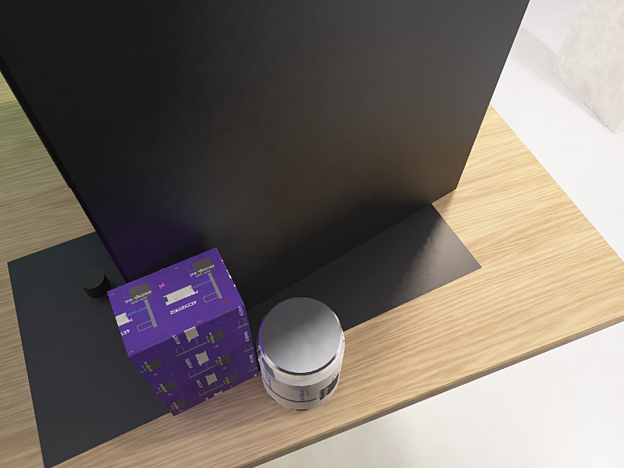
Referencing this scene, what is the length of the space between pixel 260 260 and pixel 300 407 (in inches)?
6.21

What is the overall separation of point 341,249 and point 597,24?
1539mm

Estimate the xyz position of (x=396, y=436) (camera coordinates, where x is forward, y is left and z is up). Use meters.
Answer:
(1.151, -0.193, -0.462)

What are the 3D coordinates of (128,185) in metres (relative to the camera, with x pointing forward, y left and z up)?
(0.353, 0.129, 0.034)

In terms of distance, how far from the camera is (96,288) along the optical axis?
0.59 m

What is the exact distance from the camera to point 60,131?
0.964ft

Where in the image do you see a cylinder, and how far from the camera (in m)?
(94, 282), 0.595 m

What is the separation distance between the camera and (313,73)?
1.256ft

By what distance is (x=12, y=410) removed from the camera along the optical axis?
1.751 feet

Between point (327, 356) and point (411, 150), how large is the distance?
0.806 feet

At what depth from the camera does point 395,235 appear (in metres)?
0.67

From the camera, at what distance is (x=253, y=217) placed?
471 millimetres

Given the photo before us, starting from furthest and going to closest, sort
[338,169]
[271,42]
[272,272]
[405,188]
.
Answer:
1. [405,188]
2. [272,272]
3. [338,169]
4. [271,42]

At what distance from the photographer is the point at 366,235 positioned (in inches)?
25.59

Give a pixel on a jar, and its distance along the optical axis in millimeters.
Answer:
(300, 352), 462 millimeters

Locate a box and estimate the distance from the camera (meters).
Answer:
(186, 331), 0.406 meters

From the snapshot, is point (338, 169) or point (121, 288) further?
point (338, 169)

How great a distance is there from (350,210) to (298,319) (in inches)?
6.07

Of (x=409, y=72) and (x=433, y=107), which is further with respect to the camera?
(x=433, y=107)

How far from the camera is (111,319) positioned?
594mm
